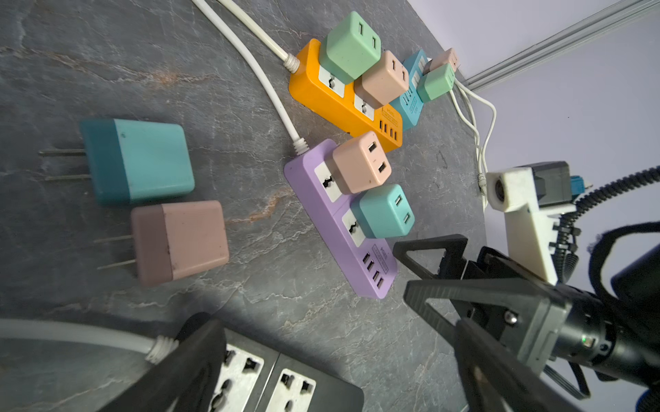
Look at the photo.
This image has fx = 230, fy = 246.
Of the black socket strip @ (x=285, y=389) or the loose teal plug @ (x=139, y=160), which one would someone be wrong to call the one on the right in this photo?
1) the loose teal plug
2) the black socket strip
1
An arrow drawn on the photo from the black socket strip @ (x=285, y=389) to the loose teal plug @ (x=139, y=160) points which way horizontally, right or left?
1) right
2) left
2
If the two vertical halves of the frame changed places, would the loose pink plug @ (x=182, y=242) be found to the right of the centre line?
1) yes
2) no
1
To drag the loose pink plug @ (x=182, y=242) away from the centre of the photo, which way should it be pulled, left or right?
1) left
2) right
1
